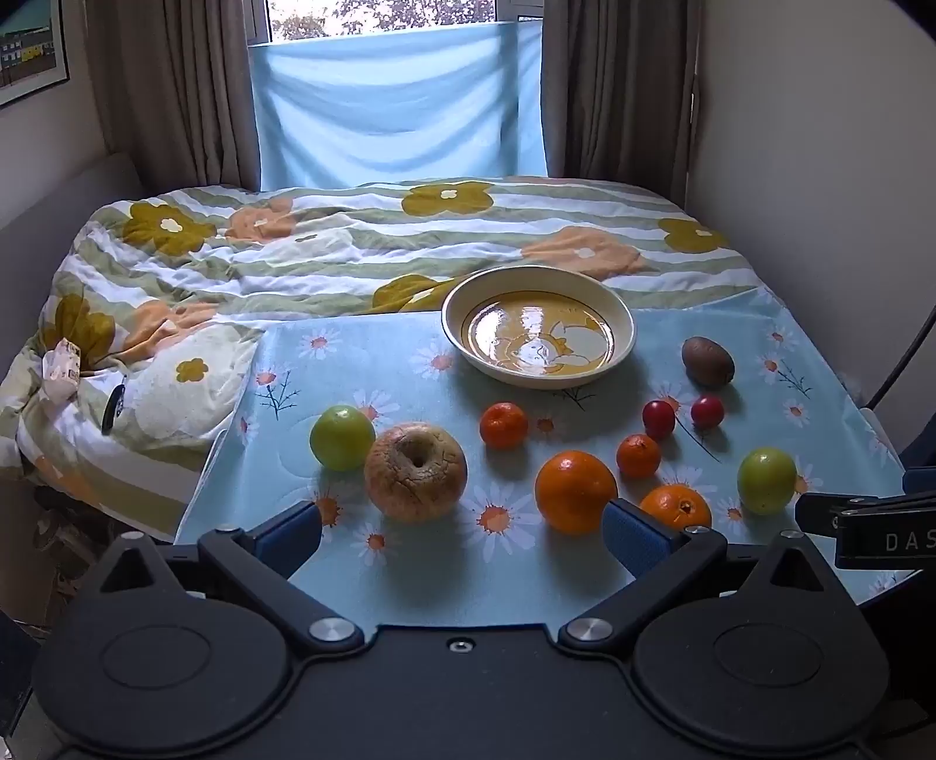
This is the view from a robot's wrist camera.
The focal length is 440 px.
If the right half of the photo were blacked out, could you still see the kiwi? no
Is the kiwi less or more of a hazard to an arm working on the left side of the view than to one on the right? less
